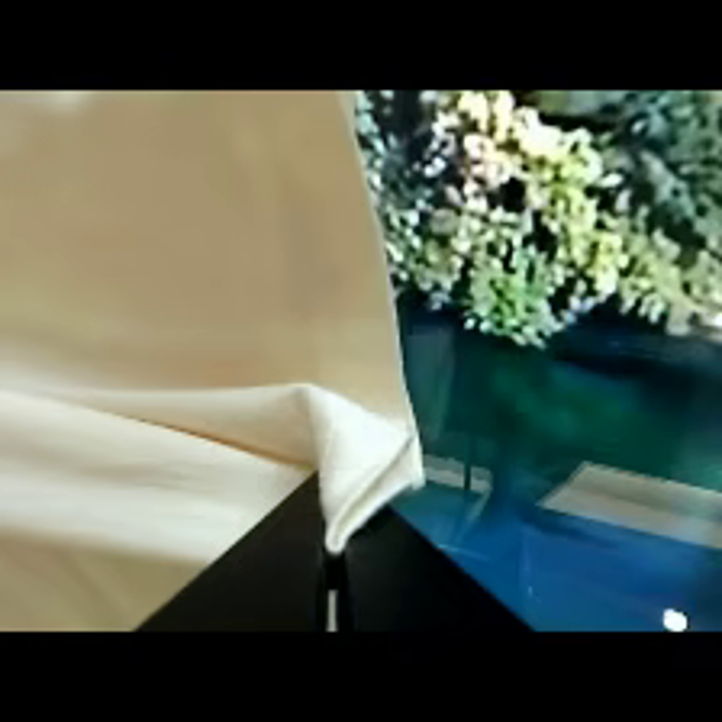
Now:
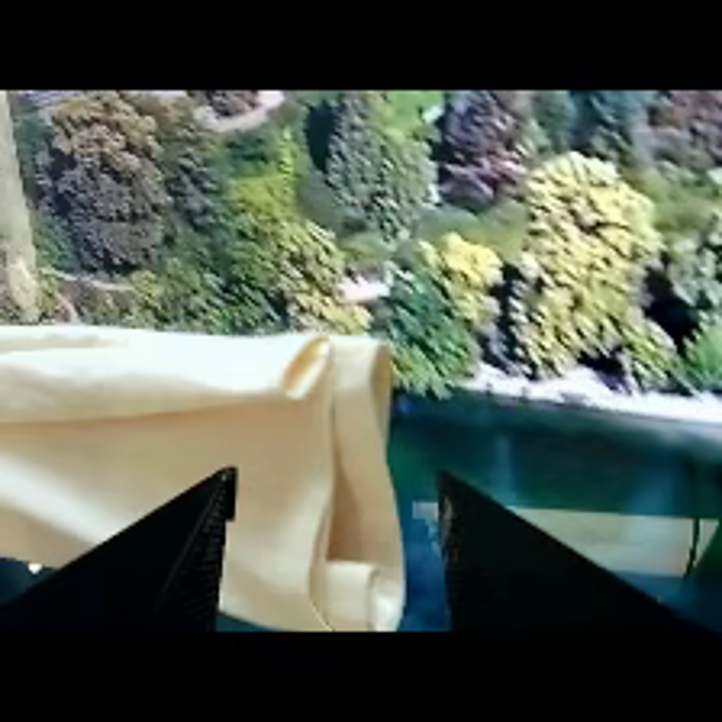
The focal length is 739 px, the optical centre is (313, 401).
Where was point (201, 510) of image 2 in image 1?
on the gripper
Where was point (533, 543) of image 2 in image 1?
on the gripper
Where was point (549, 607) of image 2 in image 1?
on the gripper
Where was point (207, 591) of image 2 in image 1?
on the gripper
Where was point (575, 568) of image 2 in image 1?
on the gripper
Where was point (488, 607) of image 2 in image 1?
on the gripper
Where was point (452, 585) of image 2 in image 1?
on the gripper
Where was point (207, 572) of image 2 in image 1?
on the gripper
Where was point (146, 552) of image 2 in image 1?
on the gripper
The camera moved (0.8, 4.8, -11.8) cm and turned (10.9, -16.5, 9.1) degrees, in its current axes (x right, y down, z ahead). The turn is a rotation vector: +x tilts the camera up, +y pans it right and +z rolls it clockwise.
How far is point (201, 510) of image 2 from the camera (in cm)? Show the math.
In image 1: it moves with the camera, so can't triangulate
Estimated depth ≈ 14.3 cm
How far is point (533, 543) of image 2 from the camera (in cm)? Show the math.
In image 1: it moves with the camera, so can't triangulate
Estimated depth ≈ 12.8 cm
